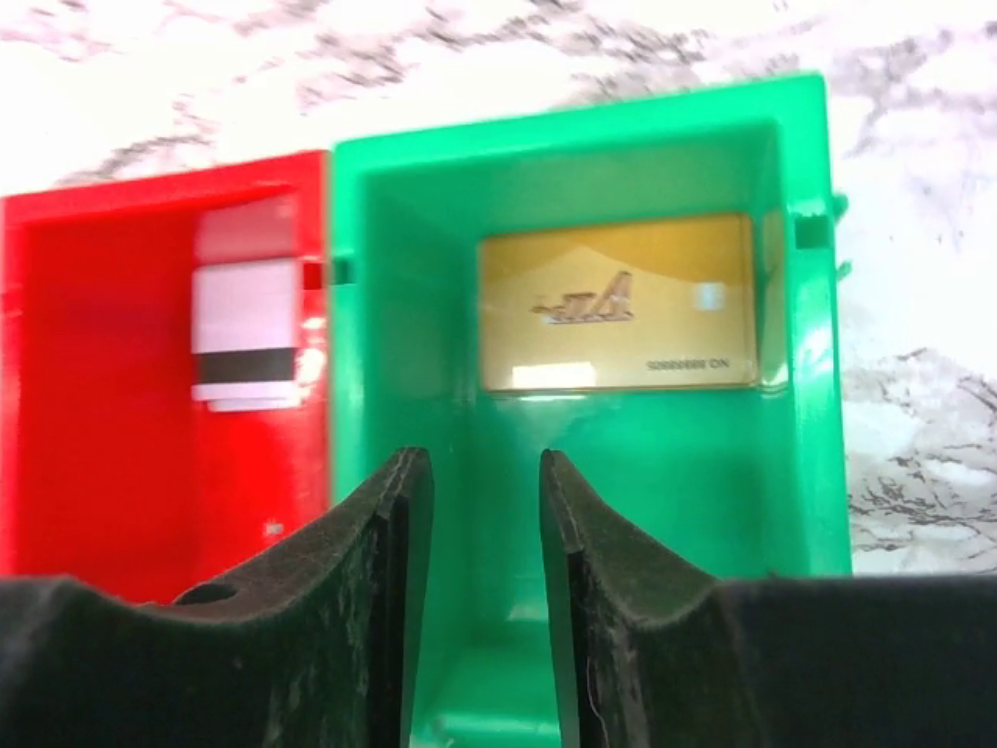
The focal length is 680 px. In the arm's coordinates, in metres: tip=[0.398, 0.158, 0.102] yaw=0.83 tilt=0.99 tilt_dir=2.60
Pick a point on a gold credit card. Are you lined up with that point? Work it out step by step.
Gold credit card: pixel (616, 303)
Where the gripper would land if lowered straight down: (569, 454)
Error right in the picture ≈ 0.018 m
Error up in the picture ≈ 0.049 m
Picture right, in the arm's axes = (cos(yaw), sin(yaw)) = (cos(0.83), sin(0.83)) = (0.675, 0.738)
Picture up, in the arm's axes = (-sin(yaw), cos(yaw)) = (-0.738, 0.675)
Move = error right × picture right + error up × picture up = 0.018 × (0.675, 0.738) + 0.049 × (-0.738, 0.675) = (-0.024, 0.046) m
Goal = tip + move = (0.398, 0.158) + (-0.024, 0.046) = (0.374, 0.204) m
Length of the move = √((-0.024)² + 0.046²) = 0.052 m
Lined up (within 0.02 m)? 0.052 ≥ 0.02, so no
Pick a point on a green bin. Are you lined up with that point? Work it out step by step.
Green bin: pixel (708, 452)
Where the gripper would land if lowered straight down: (569, 454)
Error right in the picture ≈ 0.045 m
Error up in the picture ≈ 0.001 m
Picture right, in the arm's axes = (cos(yaw), sin(yaw)) = (cos(0.83), sin(0.83)) = (0.675, 0.738)
Picture up, in the arm's axes = (-sin(yaw), cos(yaw)) = (-0.738, 0.675)
Move = error right × picture right + error up × picture up = 0.045 × (0.675, 0.738) + 0.001 × (-0.738, 0.675) = (0.030, 0.034) m
Goal = tip + move = (0.398, 0.158) + (0.030, 0.034) = (0.428, 0.192) m
Length of the move = √(0.030² + 0.034²) = 0.045 m
Lined up (within 0.02 m)? 0.045 ≥ 0.02, so no
